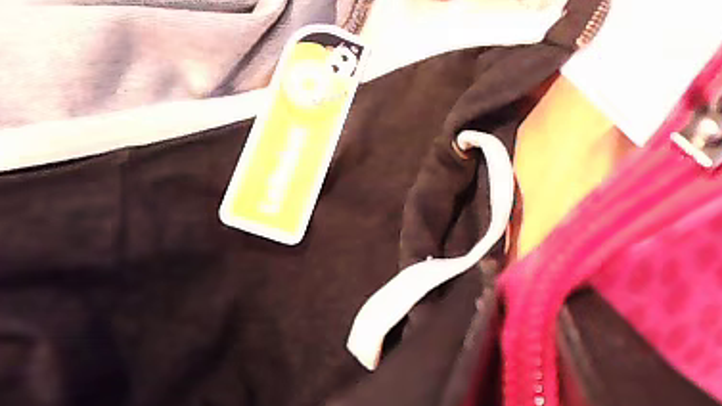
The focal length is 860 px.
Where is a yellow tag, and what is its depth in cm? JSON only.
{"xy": [293, 136], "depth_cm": 38.3}
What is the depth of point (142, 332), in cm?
35.9
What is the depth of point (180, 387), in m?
0.36
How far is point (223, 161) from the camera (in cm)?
37.2
